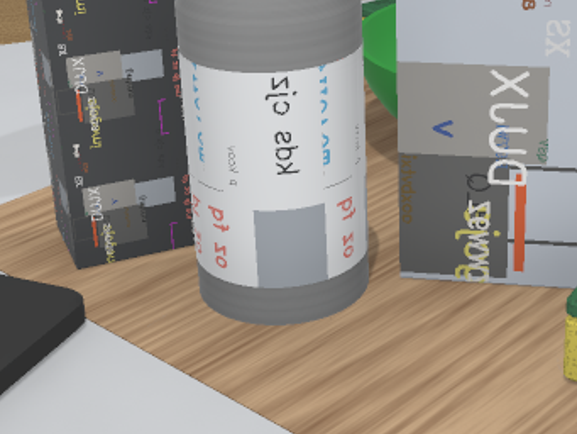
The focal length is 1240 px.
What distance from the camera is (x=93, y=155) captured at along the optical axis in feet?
1.530

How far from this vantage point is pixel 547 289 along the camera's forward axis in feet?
1.478

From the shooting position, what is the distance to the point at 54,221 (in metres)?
0.523

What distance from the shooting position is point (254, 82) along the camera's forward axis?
1.310ft

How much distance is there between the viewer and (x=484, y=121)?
0.428 metres

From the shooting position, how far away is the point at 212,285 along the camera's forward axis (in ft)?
1.464
